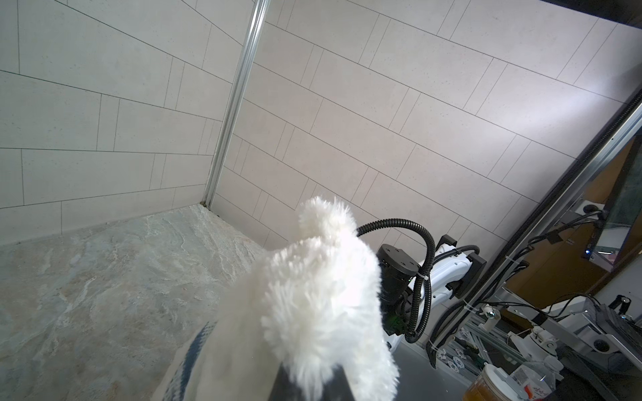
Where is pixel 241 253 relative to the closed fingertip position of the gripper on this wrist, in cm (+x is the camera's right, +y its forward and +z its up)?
(-23.8, 68.9, -8.0)

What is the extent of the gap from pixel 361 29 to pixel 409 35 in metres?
0.14

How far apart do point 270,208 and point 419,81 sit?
0.65 metres

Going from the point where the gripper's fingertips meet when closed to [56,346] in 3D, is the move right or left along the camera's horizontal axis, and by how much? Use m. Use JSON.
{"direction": "left", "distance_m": 0.423}

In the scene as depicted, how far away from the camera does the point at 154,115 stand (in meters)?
0.64

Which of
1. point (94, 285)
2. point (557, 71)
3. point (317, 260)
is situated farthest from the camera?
point (557, 71)

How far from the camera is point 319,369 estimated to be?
0.07 meters

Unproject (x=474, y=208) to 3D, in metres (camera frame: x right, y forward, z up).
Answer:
(0.498, 0.675, 0.015)

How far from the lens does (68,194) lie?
54.5cm

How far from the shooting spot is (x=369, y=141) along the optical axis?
74.1cm

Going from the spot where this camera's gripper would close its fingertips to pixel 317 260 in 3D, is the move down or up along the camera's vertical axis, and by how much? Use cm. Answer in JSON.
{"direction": "up", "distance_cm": 3.3}

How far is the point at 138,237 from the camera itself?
64.8 centimetres

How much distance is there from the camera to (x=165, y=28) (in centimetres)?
55.8

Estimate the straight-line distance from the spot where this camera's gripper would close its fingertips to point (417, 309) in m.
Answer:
0.30

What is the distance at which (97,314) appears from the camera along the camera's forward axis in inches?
17.27

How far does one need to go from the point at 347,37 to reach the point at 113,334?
923 mm

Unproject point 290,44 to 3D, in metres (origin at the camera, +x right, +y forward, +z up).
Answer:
(-0.067, 0.763, 0.539)

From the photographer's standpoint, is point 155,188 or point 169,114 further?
point 155,188

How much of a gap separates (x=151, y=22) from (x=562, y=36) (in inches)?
38.84

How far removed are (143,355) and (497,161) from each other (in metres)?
0.95

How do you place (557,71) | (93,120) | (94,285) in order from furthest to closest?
1. (557,71)
2. (93,120)
3. (94,285)

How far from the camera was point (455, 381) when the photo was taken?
0.70m

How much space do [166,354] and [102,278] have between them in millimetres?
232

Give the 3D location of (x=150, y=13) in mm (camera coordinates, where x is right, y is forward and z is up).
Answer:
(-366, 518, 432)

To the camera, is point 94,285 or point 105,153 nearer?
point 94,285

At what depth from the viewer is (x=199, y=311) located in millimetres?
536

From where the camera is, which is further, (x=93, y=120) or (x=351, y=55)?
(x=351, y=55)
